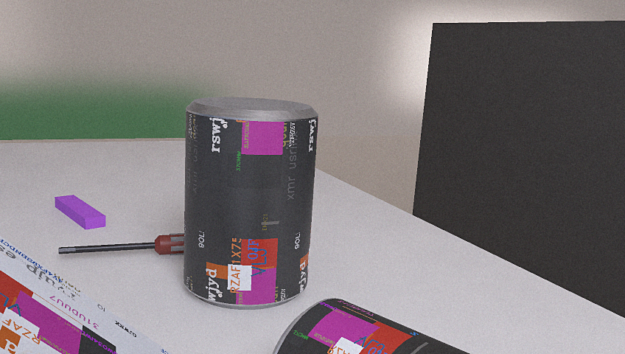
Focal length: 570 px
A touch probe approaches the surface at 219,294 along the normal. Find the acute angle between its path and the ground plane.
0°.
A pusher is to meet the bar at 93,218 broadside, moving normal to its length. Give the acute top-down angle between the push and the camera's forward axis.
49°.
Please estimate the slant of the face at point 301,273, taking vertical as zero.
0°.
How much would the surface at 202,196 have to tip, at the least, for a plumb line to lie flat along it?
0°.
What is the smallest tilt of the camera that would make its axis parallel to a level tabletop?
13°.
